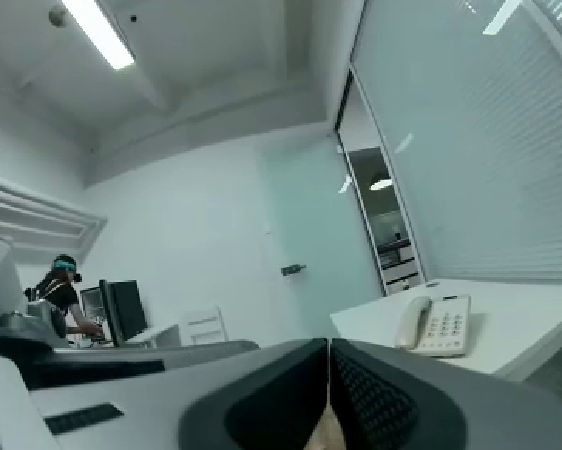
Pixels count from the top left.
<question>distance from camera to the surface at 485,225? (in feet) Answer in JSON.</question>
<answer>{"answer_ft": 2.1}</answer>
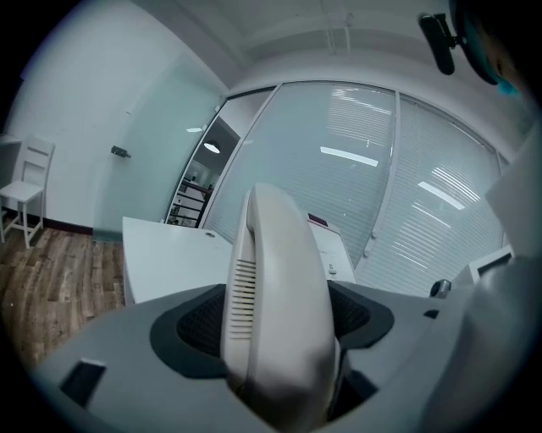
<question>distance from camera to the surface at 253,148? (in feet) Answer in JSON.</question>
<answer>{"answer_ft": 3.0}</answer>
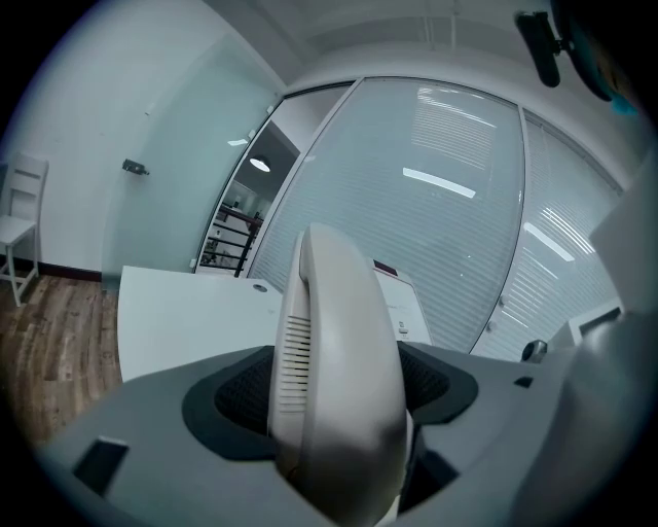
<question>distance from camera to the surface at 261,144? (in feet) Answer in JSON.</question>
<answer>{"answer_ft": 6.0}</answer>
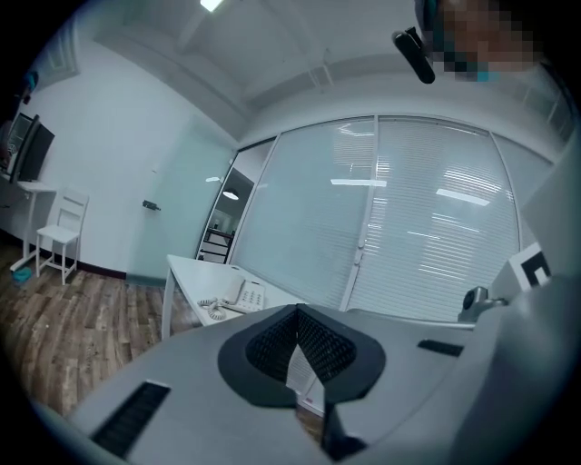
<question>distance from camera to the surface at 280,189? (in feet) Answer in JSON.</question>
<answer>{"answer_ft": 3.8}</answer>
